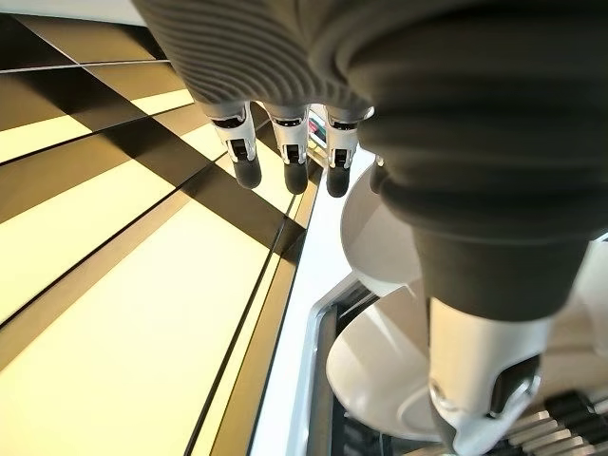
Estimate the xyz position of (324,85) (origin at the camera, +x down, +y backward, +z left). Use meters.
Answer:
(-0.042, -0.079, -0.004)

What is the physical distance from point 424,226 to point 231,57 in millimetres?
62

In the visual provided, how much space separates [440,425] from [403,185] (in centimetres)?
7.2

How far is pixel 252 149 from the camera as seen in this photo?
160 millimetres

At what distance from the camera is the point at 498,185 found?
52mm

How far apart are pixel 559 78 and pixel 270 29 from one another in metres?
0.054

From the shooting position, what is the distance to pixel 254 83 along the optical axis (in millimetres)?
84

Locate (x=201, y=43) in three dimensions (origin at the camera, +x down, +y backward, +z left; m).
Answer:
(-0.049, -0.072, 0.026)

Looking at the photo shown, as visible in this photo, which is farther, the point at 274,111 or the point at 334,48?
the point at 274,111

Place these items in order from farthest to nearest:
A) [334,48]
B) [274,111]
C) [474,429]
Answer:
[274,111], [474,429], [334,48]

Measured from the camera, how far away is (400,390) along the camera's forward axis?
6.47 inches

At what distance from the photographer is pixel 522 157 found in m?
0.048

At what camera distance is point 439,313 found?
0.231 ft

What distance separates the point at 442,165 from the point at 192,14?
6.2 centimetres

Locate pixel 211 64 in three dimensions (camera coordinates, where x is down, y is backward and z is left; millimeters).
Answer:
(-48, -79, 26)

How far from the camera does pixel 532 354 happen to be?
6.7 centimetres

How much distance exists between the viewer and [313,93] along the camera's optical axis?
0.085 meters

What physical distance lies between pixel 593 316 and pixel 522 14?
0.191 m

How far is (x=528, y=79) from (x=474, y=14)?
1.2 centimetres

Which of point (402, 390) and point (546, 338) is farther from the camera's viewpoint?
point (402, 390)

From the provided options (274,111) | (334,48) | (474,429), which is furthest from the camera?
(274,111)

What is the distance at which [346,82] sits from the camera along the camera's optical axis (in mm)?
66

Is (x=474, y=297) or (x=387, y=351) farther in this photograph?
(x=387, y=351)
